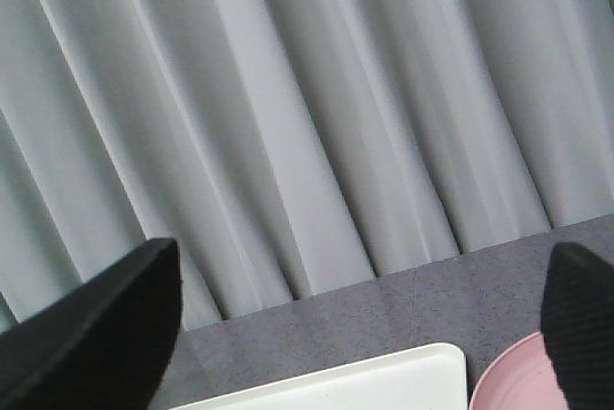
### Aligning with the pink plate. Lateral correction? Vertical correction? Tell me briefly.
13.1cm right and 30.4cm down.

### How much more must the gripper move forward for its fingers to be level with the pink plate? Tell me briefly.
26.8cm.

